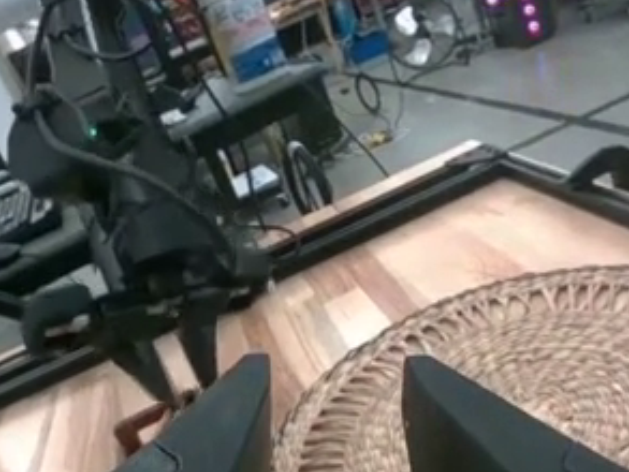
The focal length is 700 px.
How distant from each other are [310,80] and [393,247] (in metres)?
0.53

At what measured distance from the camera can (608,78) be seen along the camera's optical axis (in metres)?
3.96

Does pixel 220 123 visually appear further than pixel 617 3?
No

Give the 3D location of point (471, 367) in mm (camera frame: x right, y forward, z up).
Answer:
(117, 531, -100)

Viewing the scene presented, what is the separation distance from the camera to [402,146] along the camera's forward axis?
415.4 centimetres

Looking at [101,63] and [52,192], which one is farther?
[101,63]

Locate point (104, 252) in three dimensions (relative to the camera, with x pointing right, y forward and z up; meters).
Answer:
(-0.161, 0.525, -0.012)

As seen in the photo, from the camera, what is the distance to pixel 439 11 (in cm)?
570.2

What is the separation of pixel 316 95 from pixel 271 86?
0.276ft

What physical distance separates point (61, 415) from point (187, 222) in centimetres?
34.2

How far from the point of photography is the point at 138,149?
524 millimetres

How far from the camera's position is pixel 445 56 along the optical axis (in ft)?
18.90

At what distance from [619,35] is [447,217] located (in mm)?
4431

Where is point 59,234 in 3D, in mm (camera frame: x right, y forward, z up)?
(-430, 1149, 2)

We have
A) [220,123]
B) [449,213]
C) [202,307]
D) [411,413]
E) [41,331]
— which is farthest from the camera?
[220,123]

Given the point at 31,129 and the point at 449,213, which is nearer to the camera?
the point at 31,129

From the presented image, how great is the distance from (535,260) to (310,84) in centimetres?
67.9

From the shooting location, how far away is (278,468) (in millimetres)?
506

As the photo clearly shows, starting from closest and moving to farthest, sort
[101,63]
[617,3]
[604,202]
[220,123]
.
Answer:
[101,63] < [604,202] < [220,123] < [617,3]

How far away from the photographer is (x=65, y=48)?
58.4 centimetres

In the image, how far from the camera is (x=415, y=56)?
570.9cm

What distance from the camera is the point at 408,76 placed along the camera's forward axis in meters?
5.66

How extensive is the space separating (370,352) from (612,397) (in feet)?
0.68
